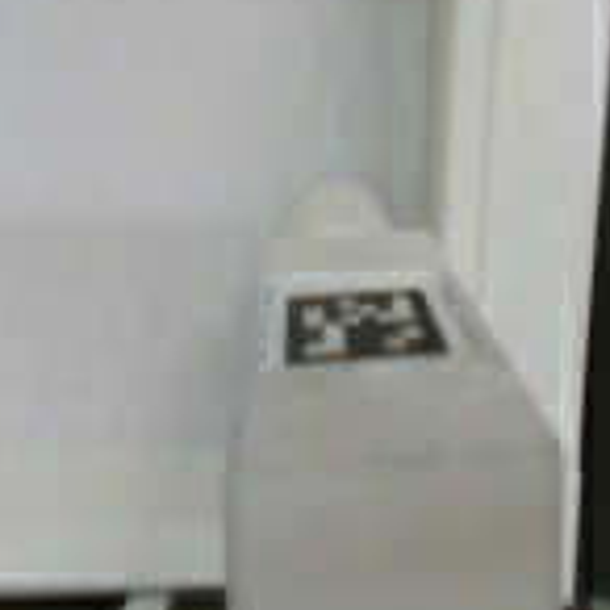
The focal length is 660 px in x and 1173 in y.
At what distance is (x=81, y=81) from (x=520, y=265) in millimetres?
96

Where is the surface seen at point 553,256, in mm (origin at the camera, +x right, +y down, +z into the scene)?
(47, -5, 123)

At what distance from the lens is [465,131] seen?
121 millimetres

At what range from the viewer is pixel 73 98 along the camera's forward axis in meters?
0.148

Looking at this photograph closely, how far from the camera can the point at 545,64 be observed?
0.118 meters

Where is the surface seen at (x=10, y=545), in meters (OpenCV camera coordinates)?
(-0.064, 0.029, 0.146)

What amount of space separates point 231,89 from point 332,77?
2.2 centimetres

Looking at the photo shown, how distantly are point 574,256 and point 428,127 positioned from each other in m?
0.035

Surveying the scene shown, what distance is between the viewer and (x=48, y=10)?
0.145 metres

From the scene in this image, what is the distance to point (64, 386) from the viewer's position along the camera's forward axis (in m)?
0.159

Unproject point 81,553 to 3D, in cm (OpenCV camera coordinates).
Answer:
(-4.7, 2.9, 14.2)

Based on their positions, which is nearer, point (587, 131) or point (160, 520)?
point (587, 131)

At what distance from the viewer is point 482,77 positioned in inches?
4.68

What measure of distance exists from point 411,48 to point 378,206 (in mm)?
21

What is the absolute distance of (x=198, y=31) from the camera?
0.477 feet

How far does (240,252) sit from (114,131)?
3.1cm

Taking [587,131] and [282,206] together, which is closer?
[587,131]

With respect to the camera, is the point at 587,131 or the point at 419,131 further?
the point at 419,131

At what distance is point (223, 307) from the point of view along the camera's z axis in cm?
15.5

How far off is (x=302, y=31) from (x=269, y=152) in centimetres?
1.7

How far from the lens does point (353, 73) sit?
0.145 meters
